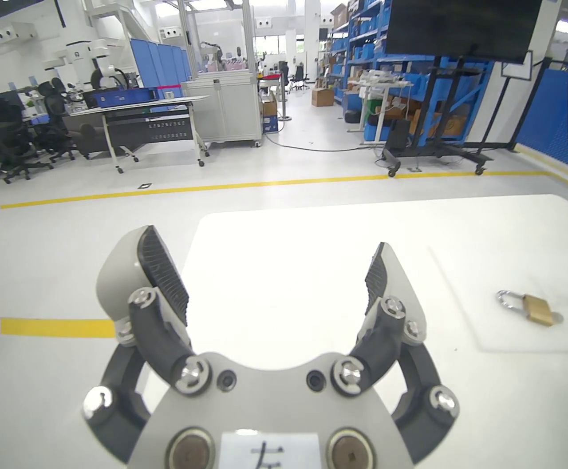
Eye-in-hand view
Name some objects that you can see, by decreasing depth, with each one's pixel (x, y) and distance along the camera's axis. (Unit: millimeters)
1. black office chair: [298, 81]; 6983 mm
2. cardboard box: [321, 97]; 5817 mm
3. cardboard box: [340, 13]; 5163 mm
4. blue plastic bin: [368, 49]; 3901 mm
5. blue plastic bin: [270, 125]; 3749 mm
6. cardboard box: [270, 108]; 3581 mm
7. black office chair: [53, 137]; 3257 mm
8. blue plastic bin: [370, 131]; 3021 mm
9. cardboard box: [455, 126]; 2536 mm
10. white folding table: [153, 127]; 2534 mm
11. black TV stand: [436, 147]; 2326 mm
12. blue plastic bin: [116, 97]; 2191 mm

